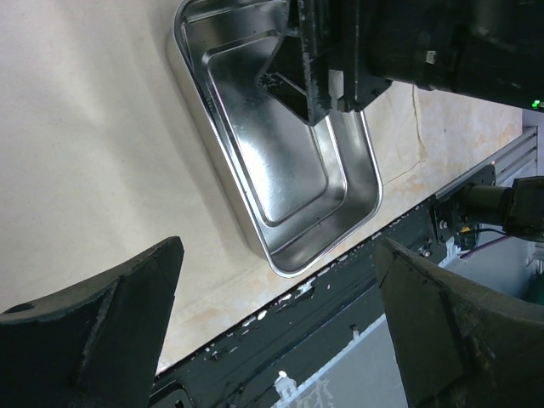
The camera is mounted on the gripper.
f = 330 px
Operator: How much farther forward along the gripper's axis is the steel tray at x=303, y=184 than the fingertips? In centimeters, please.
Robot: About 16.2 cm.
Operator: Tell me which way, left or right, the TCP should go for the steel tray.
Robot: Right.
